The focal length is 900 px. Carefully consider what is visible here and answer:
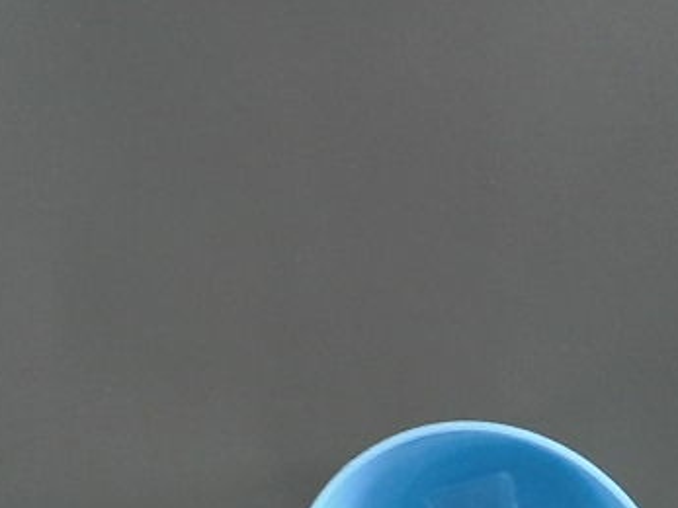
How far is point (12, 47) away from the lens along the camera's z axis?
313 mm

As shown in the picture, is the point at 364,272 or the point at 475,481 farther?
the point at 364,272

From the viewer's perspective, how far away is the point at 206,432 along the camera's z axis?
0.278m

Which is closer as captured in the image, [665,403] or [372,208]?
[665,403]

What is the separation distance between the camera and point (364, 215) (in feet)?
0.898

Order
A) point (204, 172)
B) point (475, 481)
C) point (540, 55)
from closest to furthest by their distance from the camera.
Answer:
1. point (475, 481)
2. point (540, 55)
3. point (204, 172)

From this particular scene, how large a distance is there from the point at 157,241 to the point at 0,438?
8.2 cm

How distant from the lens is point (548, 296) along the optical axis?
25.7cm

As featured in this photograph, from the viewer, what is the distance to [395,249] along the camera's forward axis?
0.270 metres

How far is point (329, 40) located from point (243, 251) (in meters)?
0.071

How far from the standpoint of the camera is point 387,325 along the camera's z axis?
0.268m

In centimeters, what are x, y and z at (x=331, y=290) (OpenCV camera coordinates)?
(-0.2, 1.1, 27.3)

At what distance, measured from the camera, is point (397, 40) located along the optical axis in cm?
27.8

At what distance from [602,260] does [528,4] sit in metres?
0.080

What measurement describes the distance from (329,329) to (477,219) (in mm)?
55

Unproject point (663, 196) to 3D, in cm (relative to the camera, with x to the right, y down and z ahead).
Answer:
(9.1, -1.6, 25.2)

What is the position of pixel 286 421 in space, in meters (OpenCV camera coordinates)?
(-0.016, 0.050, 0.272)

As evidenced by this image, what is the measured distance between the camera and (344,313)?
0.891 ft

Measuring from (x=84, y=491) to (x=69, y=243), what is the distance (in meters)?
0.080

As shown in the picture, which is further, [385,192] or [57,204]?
[57,204]

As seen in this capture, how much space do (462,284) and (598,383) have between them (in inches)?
1.87

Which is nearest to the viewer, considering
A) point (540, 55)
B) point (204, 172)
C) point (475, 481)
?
point (475, 481)

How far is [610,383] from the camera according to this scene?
0.250 m
